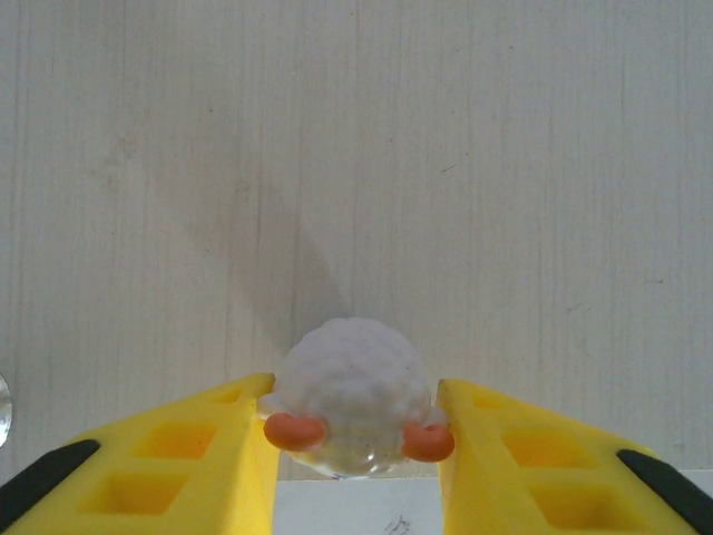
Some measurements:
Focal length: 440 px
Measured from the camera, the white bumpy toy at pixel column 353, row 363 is 80 millimeters away.
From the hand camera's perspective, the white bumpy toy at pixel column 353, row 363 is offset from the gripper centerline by 18 millimeters up.
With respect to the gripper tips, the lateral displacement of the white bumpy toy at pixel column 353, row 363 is 1 millimeter to the left.
